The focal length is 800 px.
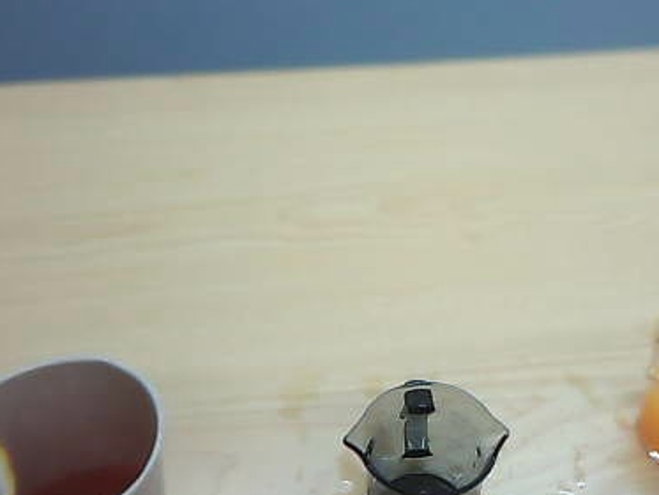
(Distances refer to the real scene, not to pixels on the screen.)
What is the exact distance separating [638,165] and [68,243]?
399mm

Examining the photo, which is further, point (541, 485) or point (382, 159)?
point (382, 159)

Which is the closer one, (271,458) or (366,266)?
(271,458)

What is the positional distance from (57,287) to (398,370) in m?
0.206

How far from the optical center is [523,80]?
2.213 feet

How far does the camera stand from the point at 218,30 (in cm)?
128.1

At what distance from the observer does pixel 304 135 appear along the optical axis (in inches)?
24.13

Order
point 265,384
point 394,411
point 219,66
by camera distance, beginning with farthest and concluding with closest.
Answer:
point 219,66
point 265,384
point 394,411

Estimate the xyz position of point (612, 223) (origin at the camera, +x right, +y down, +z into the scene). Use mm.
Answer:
(192, -17, 530)

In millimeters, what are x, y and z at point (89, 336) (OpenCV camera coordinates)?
(-130, 49, 460)

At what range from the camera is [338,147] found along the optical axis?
600 millimetres

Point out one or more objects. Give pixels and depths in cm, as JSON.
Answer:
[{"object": "table", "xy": [386, 234], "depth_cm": 52.4}, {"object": "smoky grey measuring cup", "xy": [423, 465], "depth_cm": 35.6}]

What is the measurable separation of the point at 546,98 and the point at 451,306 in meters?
0.263

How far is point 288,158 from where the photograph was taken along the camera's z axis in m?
0.588

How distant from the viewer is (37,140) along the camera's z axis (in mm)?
607

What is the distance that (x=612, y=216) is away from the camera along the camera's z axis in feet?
1.754

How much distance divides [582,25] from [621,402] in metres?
1.337

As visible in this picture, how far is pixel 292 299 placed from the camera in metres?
0.480
